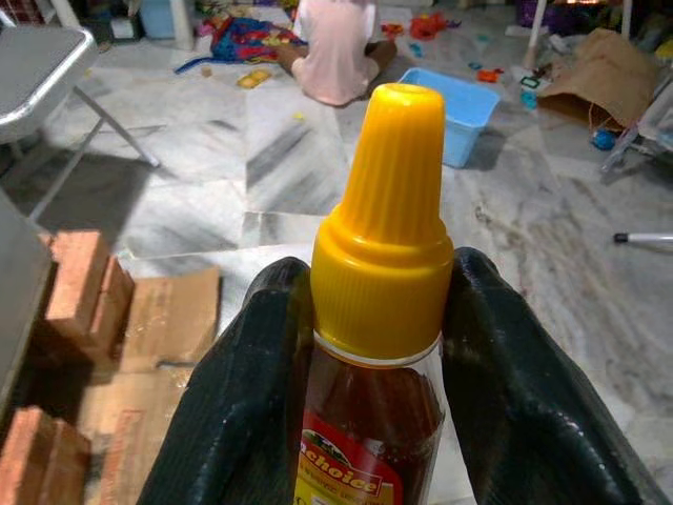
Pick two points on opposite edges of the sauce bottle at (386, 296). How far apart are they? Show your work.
Actual size ≈ 2.5 cm
Edge pixels: (311, 291), (444, 301)
Size in the image = √((444 - 311)² + (301 - 291)²) = 133 px
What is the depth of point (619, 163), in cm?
140.5
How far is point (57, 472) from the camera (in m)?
0.646
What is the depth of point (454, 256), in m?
0.086
